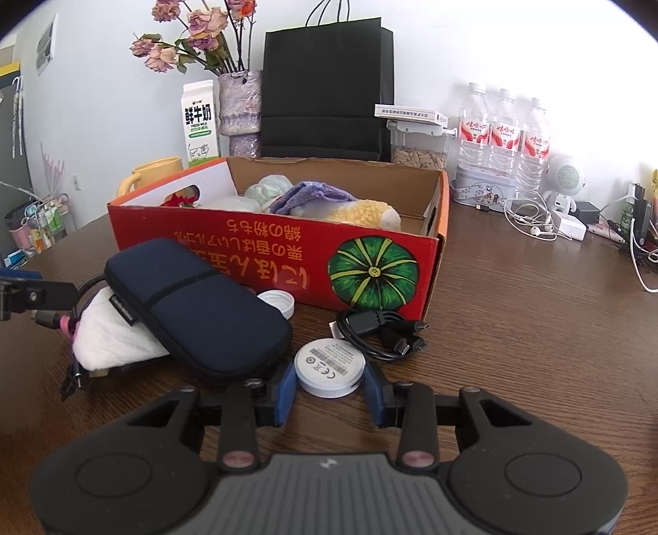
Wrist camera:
Prompt: From the camera's viewpoint, is the spot at pixel x=140, y=229 closer in than the spot at pixel x=211, y=199? Write 1 for yes and 0 for no.
Response: 1

Prompt: distance between the spot at pixel x=184, y=286 and the spot at pixel x=287, y=212?
Response: 5.0 inches.

Prompt: Depth estimate for the spot at pixel x=381, y=221, please.
Response: 9.1 inches.

